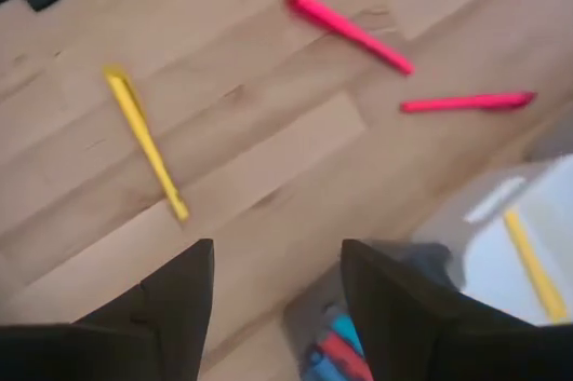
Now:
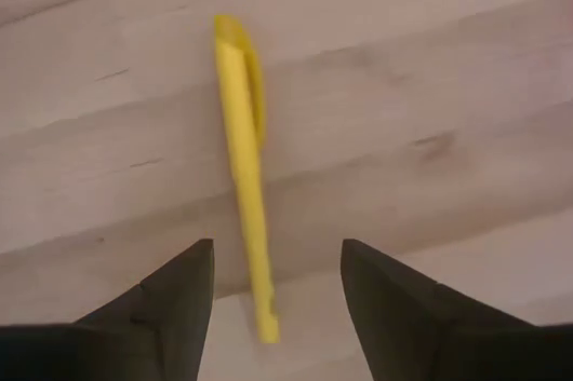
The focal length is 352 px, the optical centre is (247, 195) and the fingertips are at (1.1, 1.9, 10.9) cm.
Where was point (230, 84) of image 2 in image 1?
[119, 94]
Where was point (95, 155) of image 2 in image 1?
[64, 149]
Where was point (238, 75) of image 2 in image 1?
[122, 90]
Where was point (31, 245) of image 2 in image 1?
[48, 203]
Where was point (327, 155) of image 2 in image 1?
[182, 115]
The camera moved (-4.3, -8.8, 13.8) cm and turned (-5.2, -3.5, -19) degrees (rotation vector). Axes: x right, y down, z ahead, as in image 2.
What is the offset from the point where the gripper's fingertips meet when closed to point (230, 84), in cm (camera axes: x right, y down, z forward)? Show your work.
Match in image 1: (119, 94)
Lens distortion: small
With the camera's turn undone = (119, 94) rotated by (5.2, 3.5, 19) degrees = (184, 27)
Disparity in y = 27 - 84 = -57 px
Pixels from centre = 27 - 195 = -168 px
Depth = (focal length × move down - pixels from centre × move ahead) / disparity = (352 × (-8.8) - (-168) × 13.8) / (-57) = (-3097.6 - (-2318.4)) / (-57) = -779.2 / (-57) = 13.7 cm
Right of the camera = (x - centre x) × depth / focal length = (230 - 247) × 13.7 / 352 = -0.7 cm
Down from the camera = (y - centre y) × depth / focal length = (84 - 195) × 13.7 / 352 = -4.3 cm
From the fingertips = (right, down, depth) - fingertips = (-0.7, -4.3, 13.7) - (1.1, 1.9, 10.9) = (-1.8, -6.2, 2.8) cm
Would the fingertips close on that exact spot? no
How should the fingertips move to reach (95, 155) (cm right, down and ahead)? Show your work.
Match in image 1: (64, 149)
Lens distortion: small
With the camera's turn undone = (64, 149) rotated by (5.2, 3.5, 19) degrees = (116, 65)
Disparity in y = 65 - 155 = -90 px
Pixels from centre = 65 - 195 = -130 px
Depth = (focal length × move down - pixels from centre × move ahead) / disparity = (352 × (-8.8) - (-130) × 13.8) / (-90) = (-3097.6 - (-1794)) / (-90) = -1303.6 / (-90) = 14.5 cm
Right of the camera = (x - centre x) × depth / focal length = (95 - 247) × 14.5 / 352 = -6.3 cm
Down from the camera = (y - centre y) × depth / focal length = (155 - 195) × 14.5 / 352 = -1.6 cm
From the fingertips = (right, down, depth) - fingertips = (-6.3, -1.6, 14.5) - (1.1, 1.9, 10.9) = (-7.4, -3.5, 3.6) cm
Would the fingertips close on that exact spot? no
